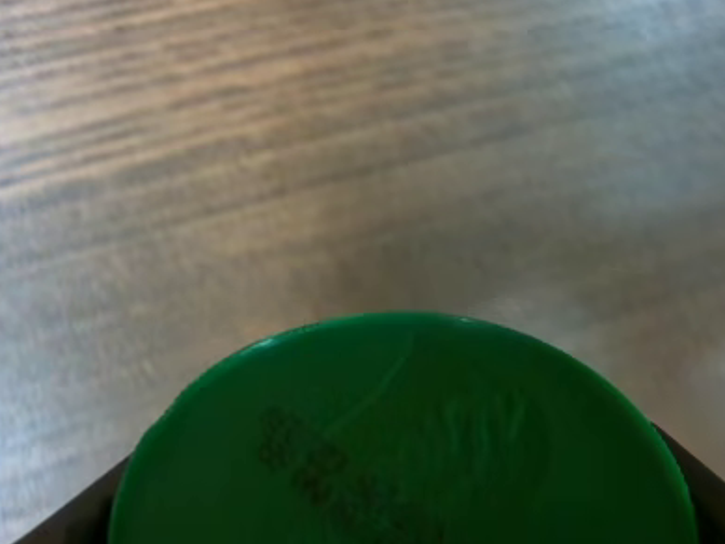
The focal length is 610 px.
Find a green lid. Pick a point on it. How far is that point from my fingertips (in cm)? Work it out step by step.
Where the fingertips would meet: pixel (403, 461), depth ≈ 9.5 cm
Green lid: pixel (405, 459), depth ≈ 7.5 cm
Ahead = object depth − fingertip depth = 7.5 − 9.5 = -2.0 cm
Right of the fingertips ≈ 0.0 cm
Down from the fingertips ≈ -0.7 cm
Distance = √(ahead² + right² + down²) = √((-2.0)² + 0.0² + (-0.7)²) = 2.1 cm
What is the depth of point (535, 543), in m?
0.071
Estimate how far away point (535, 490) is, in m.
0.074
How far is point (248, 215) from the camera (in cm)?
13.8
